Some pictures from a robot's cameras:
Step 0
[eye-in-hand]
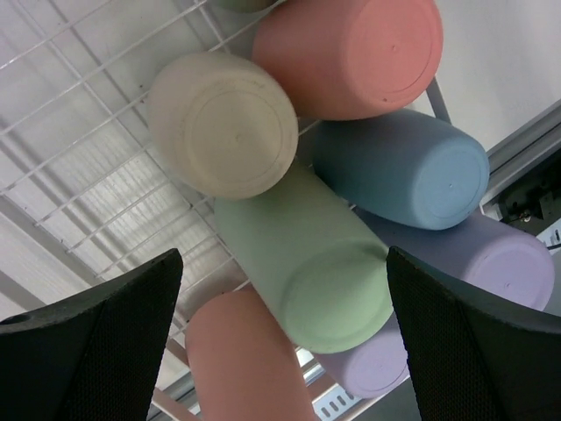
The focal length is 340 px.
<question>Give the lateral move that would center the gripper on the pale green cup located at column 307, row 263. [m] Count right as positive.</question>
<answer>0.011</answer>
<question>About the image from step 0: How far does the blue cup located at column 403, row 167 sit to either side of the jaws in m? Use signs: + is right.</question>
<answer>0.063</answer>
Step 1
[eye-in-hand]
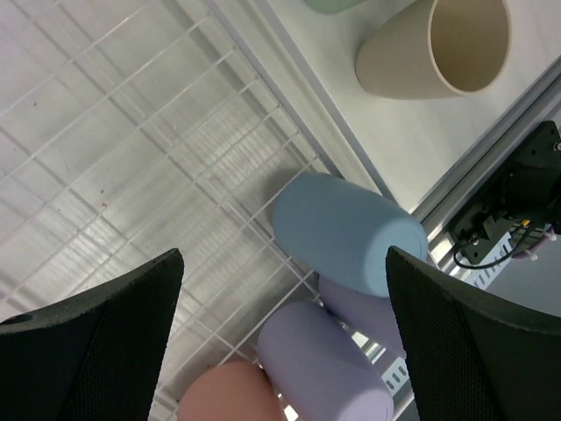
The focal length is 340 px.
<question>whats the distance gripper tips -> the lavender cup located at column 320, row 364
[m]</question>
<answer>0.137</answer>
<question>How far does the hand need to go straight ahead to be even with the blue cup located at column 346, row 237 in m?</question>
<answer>0.041</answer>
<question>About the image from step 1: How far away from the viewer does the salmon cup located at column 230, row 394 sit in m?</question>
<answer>0.266</answer>
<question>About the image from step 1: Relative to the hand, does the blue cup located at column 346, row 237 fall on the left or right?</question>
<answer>right</answer>
